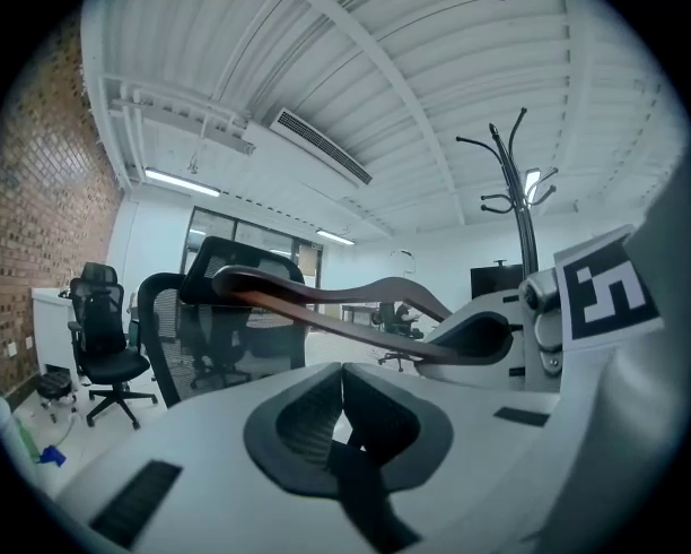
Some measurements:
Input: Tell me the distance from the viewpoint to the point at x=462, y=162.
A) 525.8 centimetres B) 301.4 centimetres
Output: B
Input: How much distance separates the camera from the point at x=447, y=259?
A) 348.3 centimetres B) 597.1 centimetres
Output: B
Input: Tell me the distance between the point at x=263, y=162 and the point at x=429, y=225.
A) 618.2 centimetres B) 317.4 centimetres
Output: A
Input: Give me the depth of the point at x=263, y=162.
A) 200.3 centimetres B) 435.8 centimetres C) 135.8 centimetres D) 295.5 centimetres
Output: D
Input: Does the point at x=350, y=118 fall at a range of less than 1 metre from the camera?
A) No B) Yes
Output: A
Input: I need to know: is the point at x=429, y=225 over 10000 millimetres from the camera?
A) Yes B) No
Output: B
